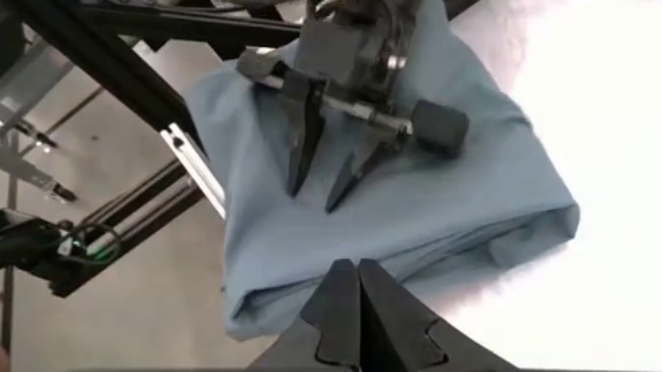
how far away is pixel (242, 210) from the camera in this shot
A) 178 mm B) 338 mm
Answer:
B
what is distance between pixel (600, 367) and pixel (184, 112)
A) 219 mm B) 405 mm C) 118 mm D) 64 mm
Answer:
B
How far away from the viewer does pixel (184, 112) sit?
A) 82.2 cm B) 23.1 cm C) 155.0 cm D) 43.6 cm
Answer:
D
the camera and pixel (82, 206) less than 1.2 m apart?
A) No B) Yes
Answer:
A
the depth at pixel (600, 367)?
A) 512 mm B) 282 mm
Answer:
B
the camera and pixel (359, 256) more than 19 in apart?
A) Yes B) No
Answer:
B
